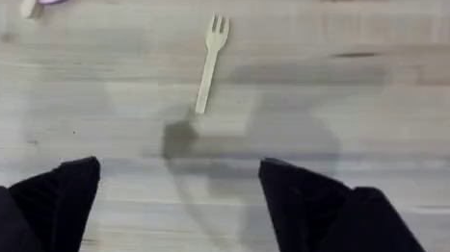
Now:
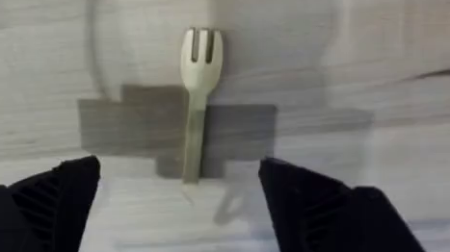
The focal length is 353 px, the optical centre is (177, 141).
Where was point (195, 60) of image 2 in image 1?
[214, 30]
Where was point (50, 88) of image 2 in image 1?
[131, 38]
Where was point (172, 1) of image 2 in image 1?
[206, 0]
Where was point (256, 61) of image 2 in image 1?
[246, 36]
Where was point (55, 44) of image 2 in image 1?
[140, 15]
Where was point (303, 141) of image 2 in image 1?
[270, 88]
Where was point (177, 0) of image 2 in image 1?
[209, 0]
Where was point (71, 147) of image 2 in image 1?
[133, 77]
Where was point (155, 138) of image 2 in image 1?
[184, 77]
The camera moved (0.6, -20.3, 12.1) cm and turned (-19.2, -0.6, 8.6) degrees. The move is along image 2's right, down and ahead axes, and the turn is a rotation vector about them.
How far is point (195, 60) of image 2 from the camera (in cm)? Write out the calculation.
Same point in image 1: (214, 30)
Lens distortion: small
Without the rotation = (214, 30) rotated by (19.2, 0.6, -8.6) degrees = (195, -127)
Shift in y = -127 - 60 = -187 px
Pixels from centre = -127 - 141 = -268 px
Depth = (focal length * move down - pixels from centre * move ahead) / shift = (353 * (-20.3) - (-268) * 12.1) / (-187) = (-7165.9 - (-3242.8)) / (-187) = -3923.1 / (-187) = 21.0 cm
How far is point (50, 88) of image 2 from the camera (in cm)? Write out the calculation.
Same point in image 1: (131, 38)
Lens distortion: small
Without the rotation = (131, 38) rotated by (19.2, 0.6, -8.6) degrees = (100, -100)
Shift in y = -100 - 88 = -188 px
Pixels from centre = -100 - 141 = -241 px
Depth = (focal length * move down - pixels from centre * move ahead) / shift = (353 * (-20.3) - (-241) * 12.1) / (-188) = (-7165.9 - (-2916.1)) / (-188) = -4249.8 / (-188) = 22.6 cm
